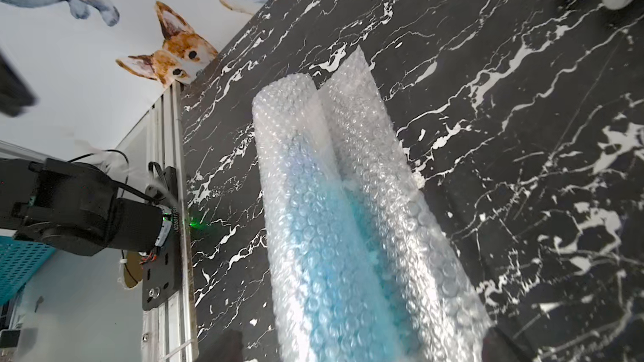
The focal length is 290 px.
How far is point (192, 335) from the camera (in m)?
0.34
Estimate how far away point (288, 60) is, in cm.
41.5
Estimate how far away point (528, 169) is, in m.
0.21
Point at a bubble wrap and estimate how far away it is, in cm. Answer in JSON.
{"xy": [380, 317], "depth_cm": 19.9}
